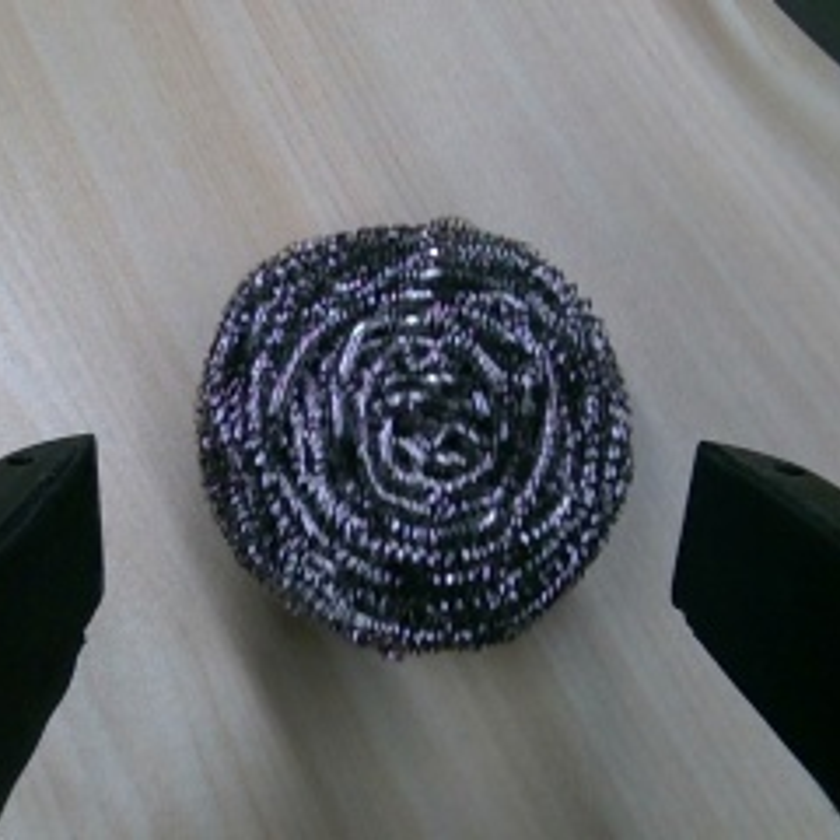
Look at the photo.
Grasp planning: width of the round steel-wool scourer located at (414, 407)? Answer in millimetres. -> About 57 millimetres
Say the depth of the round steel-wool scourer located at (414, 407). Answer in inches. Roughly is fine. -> About 4 inches
